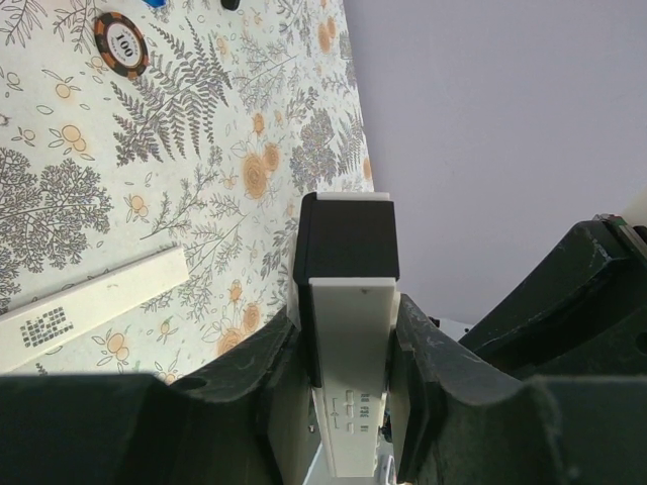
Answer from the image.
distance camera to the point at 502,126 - 70.4 cm.
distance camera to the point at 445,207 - 81.0 cm.
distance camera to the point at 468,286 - 87.3 cm.
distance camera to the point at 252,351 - 9.1 cm.
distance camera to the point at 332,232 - 10.3 cm.
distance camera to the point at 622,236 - 15.2 cm.
